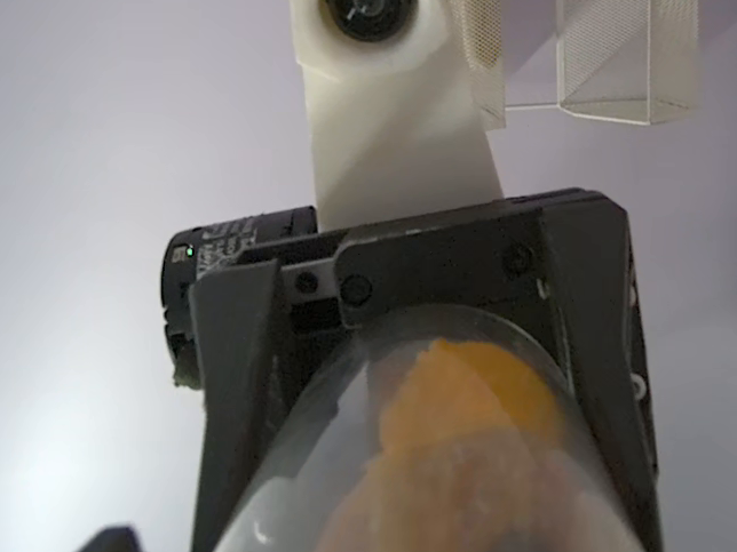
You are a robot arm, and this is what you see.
Point <195, 150> appears at a camera distance of 759 mm.
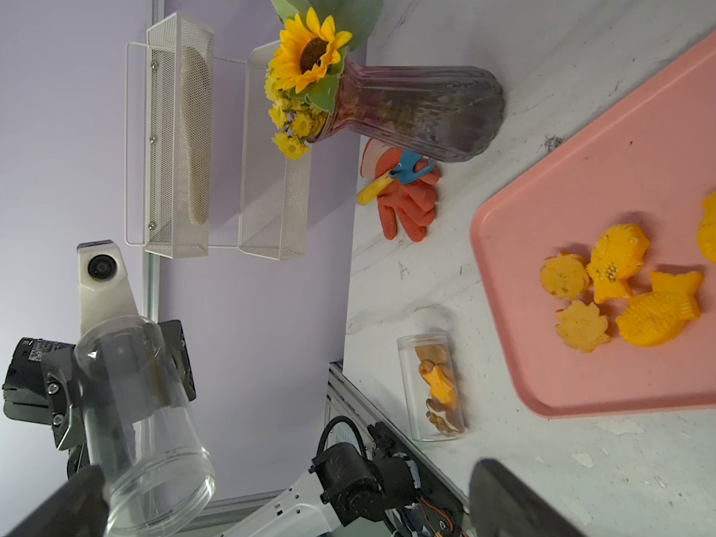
Point <542, 384> appears at a camera distance of 427 mm.
